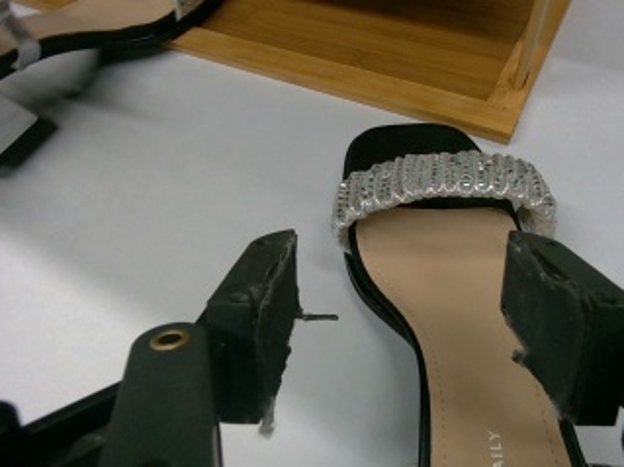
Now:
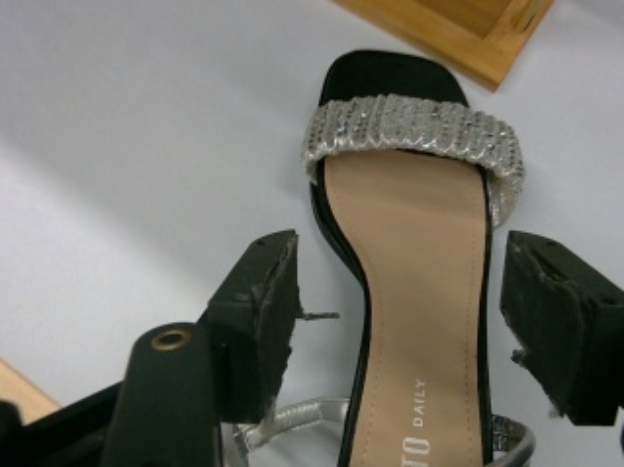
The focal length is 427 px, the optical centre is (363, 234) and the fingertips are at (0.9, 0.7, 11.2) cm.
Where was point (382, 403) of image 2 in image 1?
[455, 463]
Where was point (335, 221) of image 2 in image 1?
[374, 284]
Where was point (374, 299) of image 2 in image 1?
[426, 353]
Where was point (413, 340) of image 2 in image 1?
[476, 389]
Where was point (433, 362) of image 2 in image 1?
[503, 410]
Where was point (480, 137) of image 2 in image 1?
[501, 174]
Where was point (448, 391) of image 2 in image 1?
[528, 441]
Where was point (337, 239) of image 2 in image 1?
[378, 302]
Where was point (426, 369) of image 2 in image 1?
[497, 418]
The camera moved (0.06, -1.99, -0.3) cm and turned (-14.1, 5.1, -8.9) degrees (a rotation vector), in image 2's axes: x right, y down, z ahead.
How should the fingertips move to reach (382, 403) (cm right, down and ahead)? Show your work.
In image 1: (455, 463)
Lens distortion: small
With the camera's turn undone = (455, 463) rotated by (14.1, -5.1, 8.9) degrees = (384, 347)
Disparity in y = 347 - 403 = -56 px
Pixels from centre = 347 - 234 = 113 px
Depth = (focal length * move down - pixels from centre * move ahead) / disparity = (427 * (-1.99) - 113 * (-0.3)) / (-56) = (-849.73 - (-33.9)) / (-56) = -815.83 / (-56) = 14.6 cm
Right of the camera = (x - centre x) * depth / focal length = (382 - 363) * 14.6 / 427 = 0.6 cm
Down from the camera = (y - centre y) * depth / focal length = (403 - 234) * 14.6 / 427 = 5.8 cm
From the fingertips = (right, down, depth) - fingertips = (0.6, 5.8, 14.6) - (0.9, 0.7, 11.2) = (-0.3, 5.1, 3.4) cm
Is that point where the fingertips would close? no
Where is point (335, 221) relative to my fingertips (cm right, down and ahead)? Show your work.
In image 1: (374, 284)
Lens distortion: small
With the camera's turn undone = (374, 284) rotated by (14.1, -5.1, 8.9) degrees = (336, 177)
Disparity in y = 177 - 221 = -44 px
Pixels from centre = 177 - 234 = -57 px
Depth = (focal length * move down - pixels from centre * move ahead) / disparity = (427 * (-1.99) - (-57) * (-0.3)) / (-44) = (-849.73 - 17.1) / (-44) = -866.83 / (-44) = 19.7 cm
Right of the camera = (x - centre x) * depth / focal length = (335 - 363) * 19.7 / 427 = -1.3 cm
Down from the camera = (y - centre y) * depth / focal length = (221 - 234) * 19.7 / 427 = -0.6 cm
From the fingertips = (right, down, depth) - fingertips = (-1.3, -0.6, 19.7) - (0.9, 0.7, 11.2) = (-2.2, -1.3, 8.5) cm
Is that point where the fingertips would close? no
